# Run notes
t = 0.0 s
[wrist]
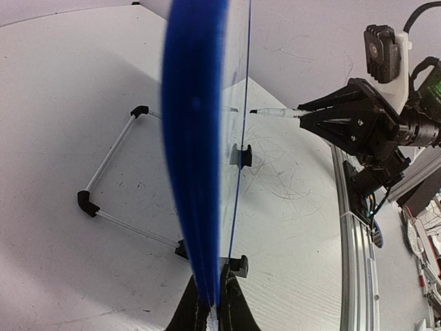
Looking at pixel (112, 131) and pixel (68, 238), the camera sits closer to pixel (68, 238).
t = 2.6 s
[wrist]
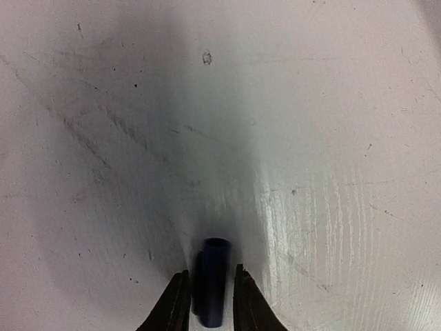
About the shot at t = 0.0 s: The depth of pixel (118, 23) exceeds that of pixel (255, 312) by 22.4 centimetres.
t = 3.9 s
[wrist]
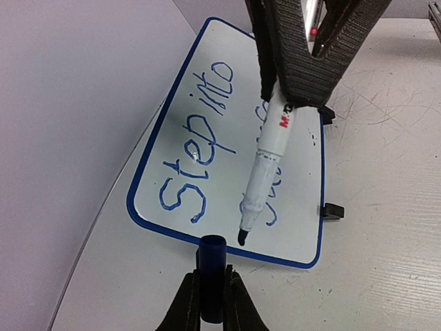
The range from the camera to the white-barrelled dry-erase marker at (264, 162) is 7.6 centimetres.
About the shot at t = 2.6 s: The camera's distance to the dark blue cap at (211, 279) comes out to 9.0 centimetres.
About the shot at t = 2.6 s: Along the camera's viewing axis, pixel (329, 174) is 9.4 centimetres out.
